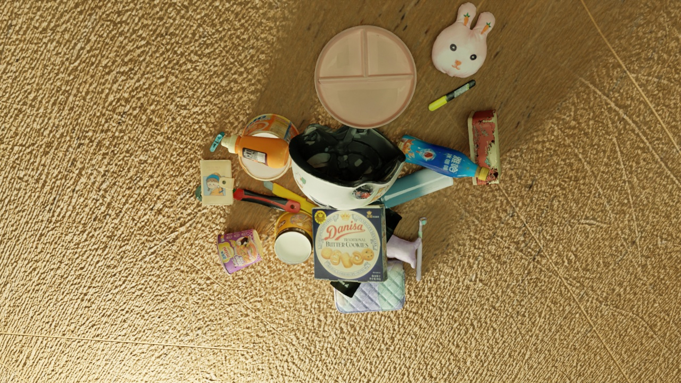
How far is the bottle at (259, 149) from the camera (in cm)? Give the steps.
Opposite edges: (221, 144), (288, 149)
Real size across the line of sight ≈ 14.9 cm
Size in the image = √((288 − 221)² + (149 − 144)²) = 67 px
Focal length ≈ 490 px
Distance = focal length × real size ÷ size in the image = 490 × 14.9 ÷ 67 = 109.0 cm
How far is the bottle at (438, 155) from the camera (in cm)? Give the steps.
Opposite edges: (398, 145), (488, 175)
Real size across the line of sight ≈ 22.3 cm
Size in the image = √((488 − 398)² + (175 − 145)²) = 95 px
Distance = focal length × real size ÷ size in the image = 490 × 22.3 ÷ 95 = 115.0 cm
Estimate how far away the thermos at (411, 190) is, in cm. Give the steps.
Opposite edges: (382, 202), (452, 177)
Real size across the line of sight ≈ 18.2 cm
Size in the image = √((452 − 382)² + (202 − 177)²) = 74 px
Distance = focal length × real size ÷ size in the image = 490 × 18.2 ÷ 74 = 120.5 cm
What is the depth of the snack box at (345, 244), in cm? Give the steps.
Opposite edges: (360, 208), (360, 282)
Real size across the line of sight ≈ 18.0 cm
Size in the image = 282 − 208 = 74 px
Distance = focal length × real size ÷ size in the image = 490 × 18.0 ÷ 74 = 119.2 cm
